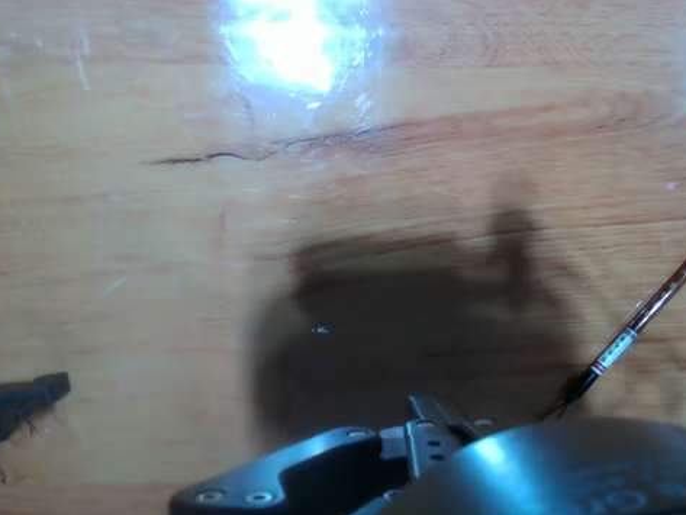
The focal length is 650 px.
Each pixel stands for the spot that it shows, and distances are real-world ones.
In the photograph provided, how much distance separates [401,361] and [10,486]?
277 millimetres

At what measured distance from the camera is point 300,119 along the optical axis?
15.76 inches

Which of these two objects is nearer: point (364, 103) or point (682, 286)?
point (364, 103)

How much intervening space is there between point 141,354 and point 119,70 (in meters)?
0.179

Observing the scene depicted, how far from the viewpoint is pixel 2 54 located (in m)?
0.384

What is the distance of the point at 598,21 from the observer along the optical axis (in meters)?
0.399

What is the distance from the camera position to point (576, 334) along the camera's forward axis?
1.431 ft

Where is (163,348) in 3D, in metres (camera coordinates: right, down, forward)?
(-0.117, 0.060, 0.424)

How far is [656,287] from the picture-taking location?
1.419 ft

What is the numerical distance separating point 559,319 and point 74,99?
1.095 feet

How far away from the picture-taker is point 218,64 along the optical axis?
39.1 cm

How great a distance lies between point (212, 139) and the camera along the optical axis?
400 mm

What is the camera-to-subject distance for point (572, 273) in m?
0.428

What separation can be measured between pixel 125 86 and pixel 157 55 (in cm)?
2.7

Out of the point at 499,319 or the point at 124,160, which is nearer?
the point at 124,160

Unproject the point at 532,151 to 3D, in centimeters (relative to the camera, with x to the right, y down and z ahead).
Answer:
(11.8, -6.6, 41.2)

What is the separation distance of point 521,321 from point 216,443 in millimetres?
218

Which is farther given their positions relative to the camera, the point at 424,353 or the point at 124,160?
the point at 424,353

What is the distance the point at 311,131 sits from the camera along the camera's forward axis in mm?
402

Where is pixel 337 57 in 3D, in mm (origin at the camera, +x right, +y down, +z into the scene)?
(-4, -120, 394)

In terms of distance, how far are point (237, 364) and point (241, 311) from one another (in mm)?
37
